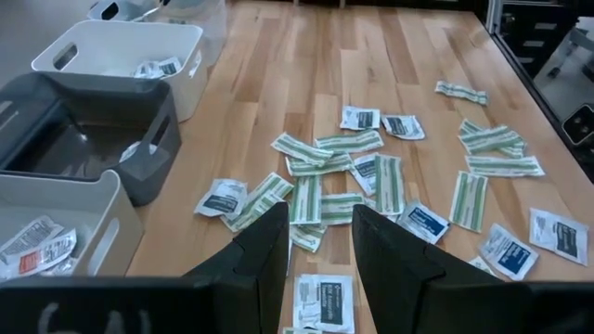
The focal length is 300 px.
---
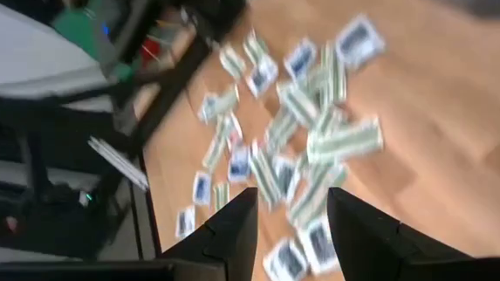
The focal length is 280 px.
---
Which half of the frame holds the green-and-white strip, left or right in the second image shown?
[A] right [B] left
A
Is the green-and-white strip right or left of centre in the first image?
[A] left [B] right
B
